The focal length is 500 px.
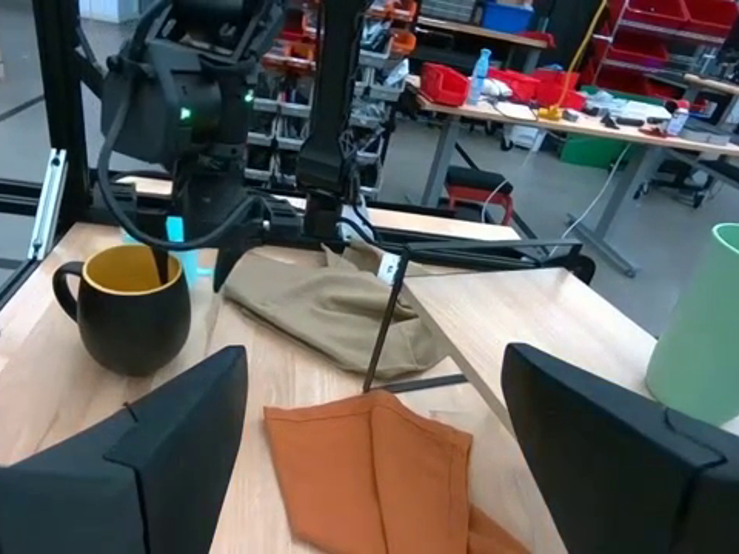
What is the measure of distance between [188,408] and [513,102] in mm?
2616

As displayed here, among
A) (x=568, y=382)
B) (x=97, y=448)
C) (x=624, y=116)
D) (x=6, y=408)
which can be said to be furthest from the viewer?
(x=624, y=116)

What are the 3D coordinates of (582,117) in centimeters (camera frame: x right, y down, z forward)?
(102.9, -77.6, 250.7)

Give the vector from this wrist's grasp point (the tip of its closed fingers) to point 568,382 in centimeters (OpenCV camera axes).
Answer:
(3.3, -0.1, -2.3)

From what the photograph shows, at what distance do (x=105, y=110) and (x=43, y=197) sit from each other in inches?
14.70

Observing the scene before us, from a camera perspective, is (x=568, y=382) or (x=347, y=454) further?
(x=347, y=454)

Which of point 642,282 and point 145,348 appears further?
point 642,282

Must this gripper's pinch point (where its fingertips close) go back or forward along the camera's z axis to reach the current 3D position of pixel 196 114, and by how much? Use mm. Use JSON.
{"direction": "forward", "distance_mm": 229}

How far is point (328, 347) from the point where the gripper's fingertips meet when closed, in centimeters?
45.2

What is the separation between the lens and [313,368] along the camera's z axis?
21.28 inches

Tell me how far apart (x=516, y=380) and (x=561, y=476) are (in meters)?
0.02

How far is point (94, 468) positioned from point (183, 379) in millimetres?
29

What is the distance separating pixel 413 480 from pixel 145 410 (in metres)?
0.40

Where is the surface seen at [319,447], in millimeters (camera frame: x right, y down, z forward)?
(-47, 155, 450)

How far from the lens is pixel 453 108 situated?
7.237 ft

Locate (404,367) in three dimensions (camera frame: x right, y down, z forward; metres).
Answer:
(0.037, 0.100, 0.555)

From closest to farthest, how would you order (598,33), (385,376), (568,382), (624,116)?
(568,382) < (385,376) < (624,116) < (598,33)

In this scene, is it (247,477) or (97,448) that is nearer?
(97,448)

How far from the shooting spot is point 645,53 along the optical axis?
4372 mm

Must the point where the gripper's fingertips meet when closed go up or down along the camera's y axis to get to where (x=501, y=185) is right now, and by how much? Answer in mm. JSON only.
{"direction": "up", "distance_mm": 516}

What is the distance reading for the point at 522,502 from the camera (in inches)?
17.85

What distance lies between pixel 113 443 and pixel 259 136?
2.27 m

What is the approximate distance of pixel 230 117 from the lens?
1.267 feet

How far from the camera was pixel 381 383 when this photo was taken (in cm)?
54.1

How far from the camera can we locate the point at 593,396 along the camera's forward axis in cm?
8.1

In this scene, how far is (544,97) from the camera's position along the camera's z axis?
8.216 ft

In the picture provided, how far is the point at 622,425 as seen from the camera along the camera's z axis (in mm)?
72
